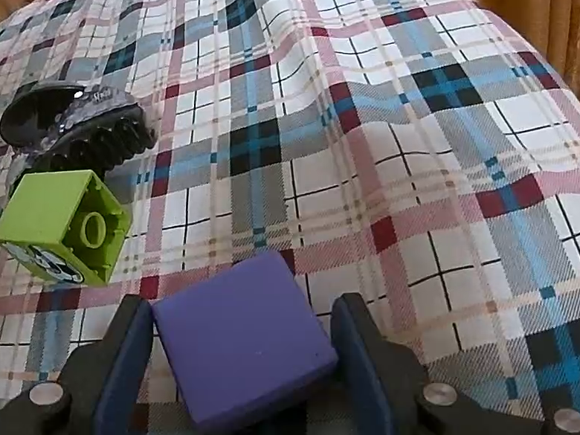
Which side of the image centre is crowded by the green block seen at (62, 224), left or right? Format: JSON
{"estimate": "left"}
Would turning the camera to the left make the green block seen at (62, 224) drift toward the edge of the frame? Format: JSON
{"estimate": "no"}
